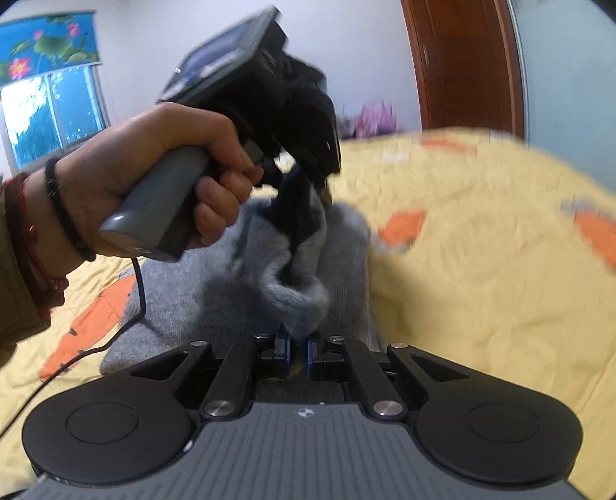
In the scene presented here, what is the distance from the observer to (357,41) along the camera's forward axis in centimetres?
176.8

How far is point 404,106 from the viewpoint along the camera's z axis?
197.9 centimetres

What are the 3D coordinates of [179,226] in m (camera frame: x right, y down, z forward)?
(-0.058, -0.014, 0.124)

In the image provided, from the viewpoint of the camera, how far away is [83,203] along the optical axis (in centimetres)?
10.0

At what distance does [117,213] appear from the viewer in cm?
10.1

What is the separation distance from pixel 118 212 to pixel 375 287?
0.606ft

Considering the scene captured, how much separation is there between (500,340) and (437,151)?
0.485m

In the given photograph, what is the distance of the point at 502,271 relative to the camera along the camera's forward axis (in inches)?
7.68

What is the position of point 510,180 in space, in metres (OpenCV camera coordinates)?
(0.305, -0.113, 0.333)

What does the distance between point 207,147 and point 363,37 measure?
2381 millimetres

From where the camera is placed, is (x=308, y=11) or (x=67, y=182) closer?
(x=67, y=182)

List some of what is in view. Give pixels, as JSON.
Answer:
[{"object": "cable", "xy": [119, 331]}, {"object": "sweater", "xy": [304, 304]}]

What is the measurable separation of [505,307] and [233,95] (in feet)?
0.741

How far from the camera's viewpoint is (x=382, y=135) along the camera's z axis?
1.873 m

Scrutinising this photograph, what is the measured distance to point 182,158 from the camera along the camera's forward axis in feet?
0.398

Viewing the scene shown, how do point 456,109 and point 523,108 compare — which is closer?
point 523,108

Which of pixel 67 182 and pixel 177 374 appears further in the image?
pixel 67 182

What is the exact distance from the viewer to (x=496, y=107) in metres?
1.705
